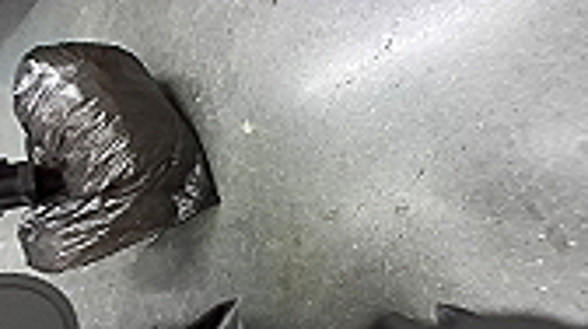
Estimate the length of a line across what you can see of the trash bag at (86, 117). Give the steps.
Physical size ≈ 27.6 cm
Endpoints: (61, 42), (128, 245)
Size in pixels = √((128 - 61)² + (245 - 42)²) = 214 px
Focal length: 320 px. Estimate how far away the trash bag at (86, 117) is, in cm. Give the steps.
Depth = focal length × physical size / size in pixels = 320 × 27.6 / 214 = 41.3 cm
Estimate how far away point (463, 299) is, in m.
0.31
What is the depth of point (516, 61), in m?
0.28
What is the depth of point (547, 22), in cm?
27.2
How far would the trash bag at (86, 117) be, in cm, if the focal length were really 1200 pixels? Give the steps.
Depth = focal length × physical size / size in pixels = 1200 × 27.6 / 214 = 154.8 cm
